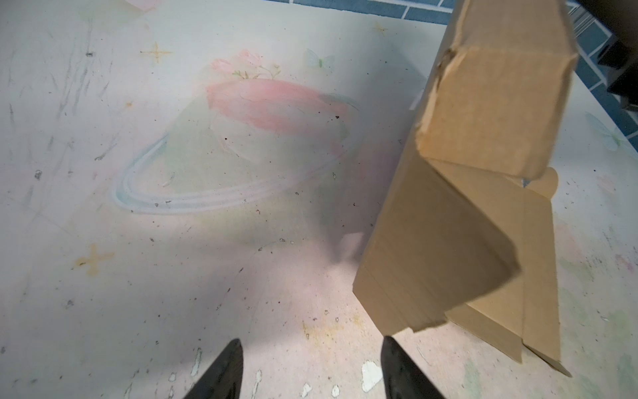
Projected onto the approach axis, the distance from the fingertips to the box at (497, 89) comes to 1.1 cm.
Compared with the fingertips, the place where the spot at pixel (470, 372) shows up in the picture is lower.
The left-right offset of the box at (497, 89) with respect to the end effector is 5.4 cm to the right.
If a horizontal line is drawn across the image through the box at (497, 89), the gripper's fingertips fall below it.
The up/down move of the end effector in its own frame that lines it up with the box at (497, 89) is 9.0 cm up.
